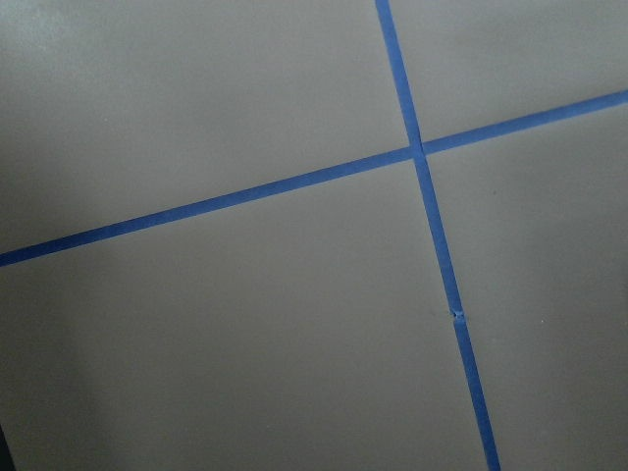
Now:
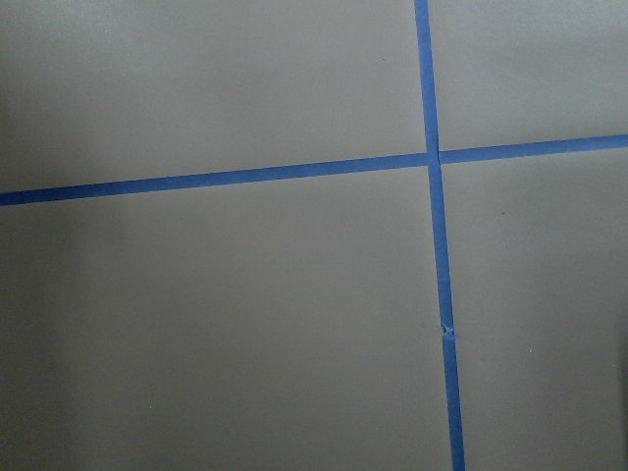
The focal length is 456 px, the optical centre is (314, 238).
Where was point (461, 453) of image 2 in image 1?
[488, 429]
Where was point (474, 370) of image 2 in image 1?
[489, 348]
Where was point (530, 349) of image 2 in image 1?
[540, 320]
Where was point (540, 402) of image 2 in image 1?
[557, 369]
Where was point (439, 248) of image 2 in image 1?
[436, 237]
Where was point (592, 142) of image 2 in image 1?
[572, 108]
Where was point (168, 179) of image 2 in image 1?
[165, 212]
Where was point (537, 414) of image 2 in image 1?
[556, 381]
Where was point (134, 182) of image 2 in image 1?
[134, 220]
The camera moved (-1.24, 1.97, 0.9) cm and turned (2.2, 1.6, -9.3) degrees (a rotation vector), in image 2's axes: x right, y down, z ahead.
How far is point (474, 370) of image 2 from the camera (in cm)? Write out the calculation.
In image 1: (489, 348)
Lens distortion: small
Corrected for the turn = (489, 348) rotated by (-2.2, -1.6, 9.3) degrees = (455, 391)
Parallax in y = 391 - 370 = 21 px
Pixels from centre = 391 - 238 = 153 px
Depth = (focal length · move down - pixels from centre · move ahead) / parallax = (456 · 1.97 - 153 · 0.9) / 21 = (898.32 - 137.7) / 21 = 760.62 / 21 = 36.2 cm
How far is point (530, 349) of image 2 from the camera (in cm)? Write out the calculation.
In image 1: (540, 320)
Lens distortion: small
Corrected for the turn = (540, 320) rotated by (-2.2, -1.6, 9.3) degrees = (509, 371)
Parallax in y = 371 - 349 = 22 px
Pixels from centre = 371 - 238 = 133 px
Depth = (focal length · move down - pixels from centre · move ahead) / parallax = (456 · 1.97 - 133 · 0.9) / 22 = (898.32 - 119.7) / 22 = 778.62 / 22 = 35.4 cm
